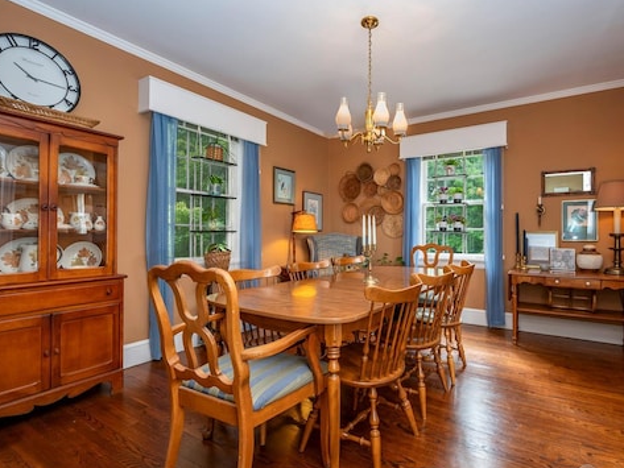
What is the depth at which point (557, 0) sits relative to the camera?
7.31ft

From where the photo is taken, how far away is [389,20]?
2560mm

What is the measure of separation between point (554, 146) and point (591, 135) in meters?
0.35

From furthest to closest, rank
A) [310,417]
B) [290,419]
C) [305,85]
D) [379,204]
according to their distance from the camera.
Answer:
1. [379,204]
2. [305,85]
3. [290,419]
4. [310,417]

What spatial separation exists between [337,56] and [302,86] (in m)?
0.78

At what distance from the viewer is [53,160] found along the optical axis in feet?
7.97

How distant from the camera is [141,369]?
309cm

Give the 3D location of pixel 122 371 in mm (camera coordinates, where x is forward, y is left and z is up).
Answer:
(2678, 1329, -977)

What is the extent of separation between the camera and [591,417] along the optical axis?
1.97 m

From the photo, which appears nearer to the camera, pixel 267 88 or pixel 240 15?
pixel 240 15

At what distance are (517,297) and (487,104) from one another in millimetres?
2323

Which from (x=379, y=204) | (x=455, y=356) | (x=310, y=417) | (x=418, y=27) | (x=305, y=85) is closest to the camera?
(x=310, y=417)

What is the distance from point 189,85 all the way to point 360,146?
2492 mm

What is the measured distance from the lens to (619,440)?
1.73 meters

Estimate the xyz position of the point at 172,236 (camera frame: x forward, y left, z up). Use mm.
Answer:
(3423, 1261, -24)

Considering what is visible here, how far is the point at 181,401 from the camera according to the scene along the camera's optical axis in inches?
61.3

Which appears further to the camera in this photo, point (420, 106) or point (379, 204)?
point (379, 204)

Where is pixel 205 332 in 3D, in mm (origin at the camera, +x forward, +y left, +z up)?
(1394, 395, -376)

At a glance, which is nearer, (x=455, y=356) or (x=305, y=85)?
(x=455, y=356)

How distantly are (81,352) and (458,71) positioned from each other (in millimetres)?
3848

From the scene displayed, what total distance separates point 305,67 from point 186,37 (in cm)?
103

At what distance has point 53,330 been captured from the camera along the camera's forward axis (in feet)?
7.79

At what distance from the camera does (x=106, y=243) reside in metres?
2.71
